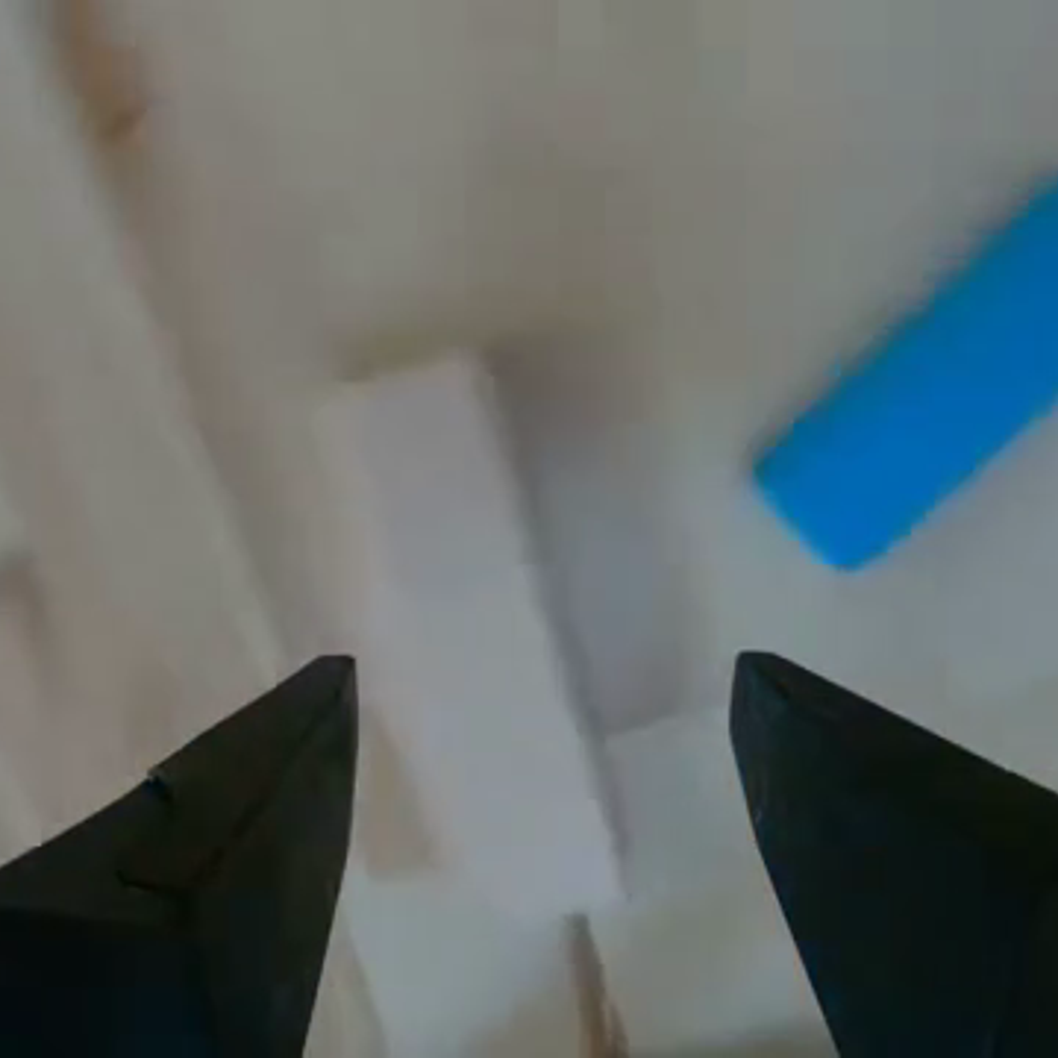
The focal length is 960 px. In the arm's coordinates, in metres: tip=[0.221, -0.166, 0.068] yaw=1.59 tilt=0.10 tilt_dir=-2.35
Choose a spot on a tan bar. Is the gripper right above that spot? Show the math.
Tan bar: at (451, 630)
Where the gripper would land: (552, 517)
Gap right in the image ~ -0.020 m
Gap up in the image ~ -0.025 m
Image right, in the arm's axes = (cos(yaw), sin(yaw)) = (cos(1.59), sin(1.59)) = (-0.019, 1.000)
Image up, in the arm's axes = (-sin(yaw), cos(yaw)) = (-1.000, -0.019)
Move = gap right * image right + gap up * image up = -0.020 * (-0.019, 1.000) + (-0.025) * (-1.000, -0.019) = (0.025, -0.020) m
Target = tip + move = (0.221, -0.166) + (0.025, -0.020) = (0.246, -0.186) m
Distance to move = sqrt(0.025**2 + (-0.020)**2) = 0.032 m
Lined up (within 0.02 m)? 0.032 >= 0.02, so no
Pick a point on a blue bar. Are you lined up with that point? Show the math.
Blue bar: at (980, 362)
Where the gripper would land: (552, 517)
Gap right in the image ~ 0.074 m
Gap up in the image ~ 0.033 m
Image right, in the arm's axes = (cos(yaw), sin(yaw)) = (cos(1.59), sin(1.59)) = (-0.019, 1.000)
Image up, in the arm's axes = (-sin(yaw), cos(yaw)) = (-1.000, -0.019)
Move = gap right * image right + gap up * image up = 0.074 * (-0.019, 1.000) + 0.033 * (-1.000, -0.019) = (-0.034, 0.073) m
Target = tip + move = (0.221, -0.166) + (-0.034, 0.073) = (0.187, -0.093) m
Distance to move = sqrt((-0.034)**2 + 0.073**2) = 0.081 m
Lined up (within 0.02 m)? 0.081 >= 0.02, so no
